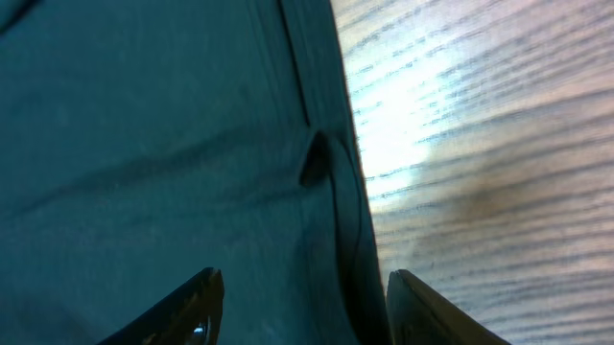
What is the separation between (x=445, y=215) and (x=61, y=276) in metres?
0.270

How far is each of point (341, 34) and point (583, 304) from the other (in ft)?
0.492

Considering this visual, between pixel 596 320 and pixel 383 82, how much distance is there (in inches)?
4.94

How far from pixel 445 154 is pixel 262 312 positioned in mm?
126

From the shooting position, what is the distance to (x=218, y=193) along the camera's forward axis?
0.583ft

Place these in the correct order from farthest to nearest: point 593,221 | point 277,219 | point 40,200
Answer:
point 40,200 → point 277,219 → point 593,221

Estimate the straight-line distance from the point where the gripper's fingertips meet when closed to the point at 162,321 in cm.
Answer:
4.4

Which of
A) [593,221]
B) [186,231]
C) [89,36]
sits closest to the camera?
[593,221]

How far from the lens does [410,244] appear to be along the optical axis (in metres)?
0.141

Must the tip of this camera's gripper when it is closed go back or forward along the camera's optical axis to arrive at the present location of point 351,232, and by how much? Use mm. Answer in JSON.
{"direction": "forward", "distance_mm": 56}

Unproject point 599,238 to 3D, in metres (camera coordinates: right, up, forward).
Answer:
(0.111, -0.025, 0.116)

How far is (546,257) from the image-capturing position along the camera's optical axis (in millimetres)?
123

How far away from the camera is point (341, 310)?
0.153 m

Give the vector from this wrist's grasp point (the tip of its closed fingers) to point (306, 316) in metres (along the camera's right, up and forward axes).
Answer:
(0.001, -0.041, 0.067)

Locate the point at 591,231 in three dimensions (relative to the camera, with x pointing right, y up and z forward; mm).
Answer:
(109, -23, 117)

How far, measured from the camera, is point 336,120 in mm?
150

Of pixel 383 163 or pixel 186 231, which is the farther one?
pixel 186 231

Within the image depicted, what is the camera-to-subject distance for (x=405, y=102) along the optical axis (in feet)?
0.456

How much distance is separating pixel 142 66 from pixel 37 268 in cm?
18.6

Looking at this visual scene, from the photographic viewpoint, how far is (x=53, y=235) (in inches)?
9.22

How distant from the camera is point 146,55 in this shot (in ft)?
0.629

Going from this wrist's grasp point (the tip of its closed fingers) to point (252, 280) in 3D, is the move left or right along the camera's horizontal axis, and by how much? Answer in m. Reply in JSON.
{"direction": "left", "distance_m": 0.028}

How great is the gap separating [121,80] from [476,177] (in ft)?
0.698

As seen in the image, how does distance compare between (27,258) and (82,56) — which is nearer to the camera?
(82,56)

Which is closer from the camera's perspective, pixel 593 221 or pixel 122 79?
pixel 593 221

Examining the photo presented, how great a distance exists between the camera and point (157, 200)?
0.194 metres

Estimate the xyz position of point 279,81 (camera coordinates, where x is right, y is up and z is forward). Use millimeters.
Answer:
(-13, 46, 160)
